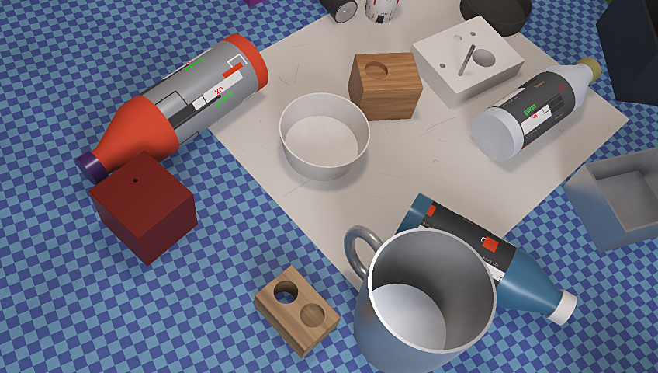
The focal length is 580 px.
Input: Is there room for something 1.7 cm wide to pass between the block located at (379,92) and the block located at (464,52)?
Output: Yes
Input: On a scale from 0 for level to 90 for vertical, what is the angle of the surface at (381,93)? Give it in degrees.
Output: 88
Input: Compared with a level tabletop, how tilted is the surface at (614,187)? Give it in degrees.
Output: 0
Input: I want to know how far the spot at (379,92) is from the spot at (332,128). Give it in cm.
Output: 6.2
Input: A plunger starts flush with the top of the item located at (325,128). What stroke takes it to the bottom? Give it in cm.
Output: 3.0
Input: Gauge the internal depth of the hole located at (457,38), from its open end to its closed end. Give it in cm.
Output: 0.3
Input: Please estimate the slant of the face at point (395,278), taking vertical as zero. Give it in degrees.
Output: 7
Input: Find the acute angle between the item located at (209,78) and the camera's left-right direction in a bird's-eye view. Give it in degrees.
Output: 48
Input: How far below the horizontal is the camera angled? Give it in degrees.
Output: 59
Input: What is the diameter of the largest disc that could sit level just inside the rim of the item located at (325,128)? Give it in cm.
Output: 8.8
